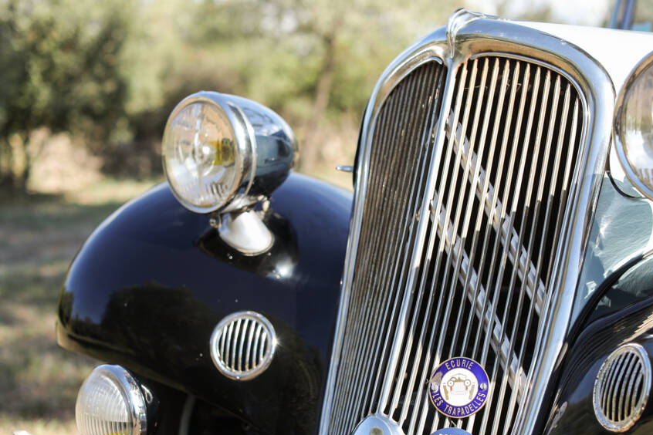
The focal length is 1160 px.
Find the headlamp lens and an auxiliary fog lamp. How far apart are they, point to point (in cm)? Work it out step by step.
Headlamp lens: at (201, 156), depth ≈ 187.8 cm
Auxiliary fog lamp: at (116, 415), depth ≈ 176.1 cm
Difference in the image plane ≈ 41.9 cm
Depth difference = 187.8 - 176.1 = 11.7 cm
Distance = sqrt(difference in the image plane^2 + depth difference^2) = sqrt(41.9^2 + 11.7^2) = 43.5 cm
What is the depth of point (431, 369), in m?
1.616
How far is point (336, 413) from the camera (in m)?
1.729
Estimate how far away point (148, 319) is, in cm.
195.5
